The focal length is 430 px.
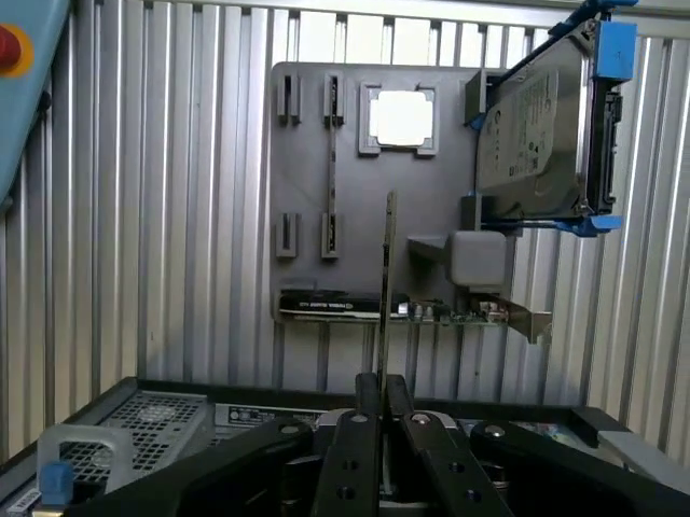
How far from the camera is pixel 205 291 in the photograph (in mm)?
367

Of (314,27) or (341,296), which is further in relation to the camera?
(314,27)

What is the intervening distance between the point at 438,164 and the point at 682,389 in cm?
30.5

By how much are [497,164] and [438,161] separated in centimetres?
5.8

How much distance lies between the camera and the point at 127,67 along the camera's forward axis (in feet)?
1.145

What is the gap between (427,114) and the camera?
33.9cm

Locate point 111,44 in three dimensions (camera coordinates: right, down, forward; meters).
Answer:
(-0.192, -0.181, 0.347)

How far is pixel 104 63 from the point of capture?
348mm

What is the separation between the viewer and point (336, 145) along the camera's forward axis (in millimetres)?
351

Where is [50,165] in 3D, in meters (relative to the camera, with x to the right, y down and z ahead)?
(-0.247, -0.083, 0.352)

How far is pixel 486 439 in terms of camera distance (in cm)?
9.9

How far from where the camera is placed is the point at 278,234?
1.101 ft

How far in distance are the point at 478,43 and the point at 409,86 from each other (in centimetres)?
7.4

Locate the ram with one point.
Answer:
(386, 281)

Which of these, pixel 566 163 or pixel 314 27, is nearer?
pixel 566 163

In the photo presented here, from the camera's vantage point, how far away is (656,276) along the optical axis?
1.236 feet

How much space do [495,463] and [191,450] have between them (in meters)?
0.261

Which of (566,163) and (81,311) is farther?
(81,311)
